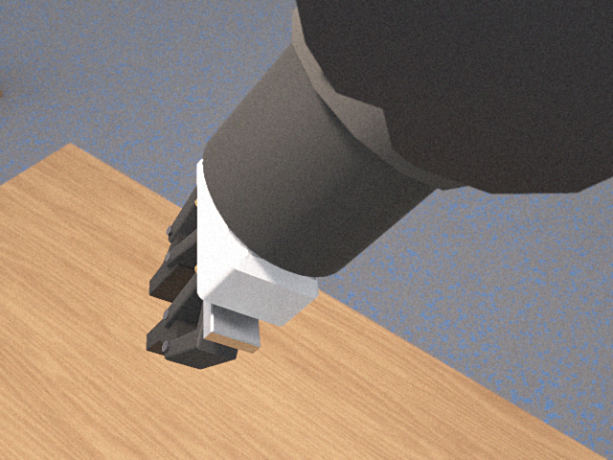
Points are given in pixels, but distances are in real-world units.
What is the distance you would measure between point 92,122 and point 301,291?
216.3cm

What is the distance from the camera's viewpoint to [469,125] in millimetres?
194

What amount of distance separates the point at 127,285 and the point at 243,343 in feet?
1.652

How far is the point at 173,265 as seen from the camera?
0.323m

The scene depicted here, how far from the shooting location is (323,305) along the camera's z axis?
28.70 inches

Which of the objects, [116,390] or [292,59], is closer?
[292,59]

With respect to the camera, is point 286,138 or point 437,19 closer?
point 437,19

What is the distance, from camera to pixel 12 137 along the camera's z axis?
7.384ft

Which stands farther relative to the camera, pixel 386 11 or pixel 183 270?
pixel 183 270

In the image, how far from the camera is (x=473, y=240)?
75.26 inches

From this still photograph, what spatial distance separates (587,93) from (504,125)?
2.3 centimetres

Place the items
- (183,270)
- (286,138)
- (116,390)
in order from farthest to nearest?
1. (116,390)
2. (183,270)
3. (286,138)

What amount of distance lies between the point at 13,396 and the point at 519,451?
1.432 ft

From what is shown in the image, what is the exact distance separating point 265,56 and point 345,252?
2.376 meters

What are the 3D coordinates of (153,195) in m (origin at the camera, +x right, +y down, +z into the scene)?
(-0.173, -0.040, 0.848)

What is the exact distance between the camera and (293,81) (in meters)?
0.229

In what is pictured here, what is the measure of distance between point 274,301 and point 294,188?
52 millimetres

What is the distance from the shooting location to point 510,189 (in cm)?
20.0

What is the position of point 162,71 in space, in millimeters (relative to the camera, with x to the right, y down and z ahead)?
(-479, -527, 2494)

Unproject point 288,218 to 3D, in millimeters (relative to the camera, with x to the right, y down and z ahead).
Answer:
(-6, -4, 242)

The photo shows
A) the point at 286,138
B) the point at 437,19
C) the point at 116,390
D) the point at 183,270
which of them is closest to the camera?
the point at 437,19

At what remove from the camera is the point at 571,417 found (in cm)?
154.4

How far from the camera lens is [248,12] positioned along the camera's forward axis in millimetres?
2763
